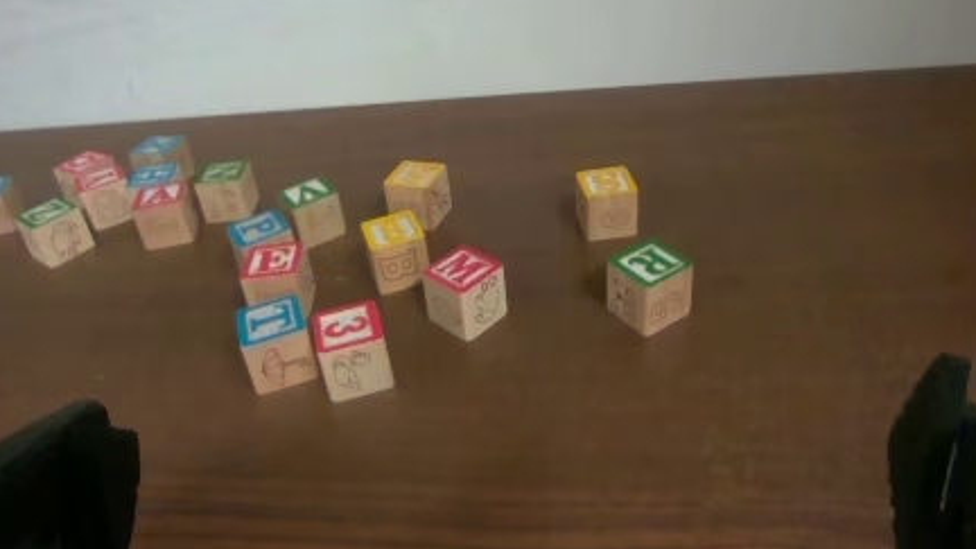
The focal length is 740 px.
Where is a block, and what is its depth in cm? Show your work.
Pixel: (351, 342)
Edges: (341, 307), (363, 397)
Size in the image = √((363 - 341)² + (397 - 307)²) = 93 px
Actual size ≈ 4.2 cm
Distance from the camera = focal length × actual size / size in the image = 740 × 4.2 / 93 = 33.4 cm
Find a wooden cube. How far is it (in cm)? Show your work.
Pixel: (651, 272)
Edges: (645, 335), (653, 243)
Size in the image = √((653 - 645)² + (335 - 243)²) = 92 px
Actual size ≈ 4.5 cm
Distance from the camera = focal length × actual size / size in the image = 740 × 4.5 / 92 = 36.2 cm
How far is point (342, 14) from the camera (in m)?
0.601
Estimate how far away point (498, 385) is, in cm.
33.6
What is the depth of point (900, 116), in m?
0.527
